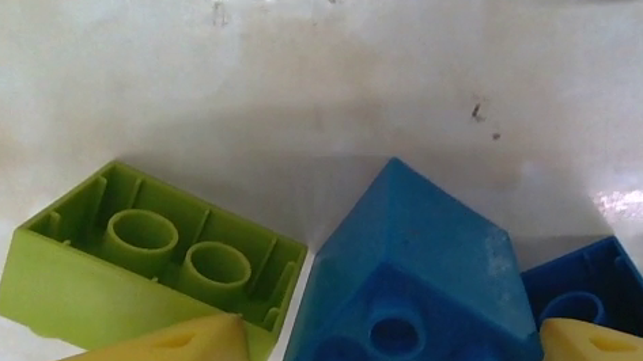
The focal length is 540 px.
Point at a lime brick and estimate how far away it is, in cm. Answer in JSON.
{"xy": [140, 251], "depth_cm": 9.5}
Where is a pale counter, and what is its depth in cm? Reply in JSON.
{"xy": [373, 22], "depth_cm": 10.3}
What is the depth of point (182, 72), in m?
0.109
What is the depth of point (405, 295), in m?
0.080
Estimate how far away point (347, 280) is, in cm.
8.6
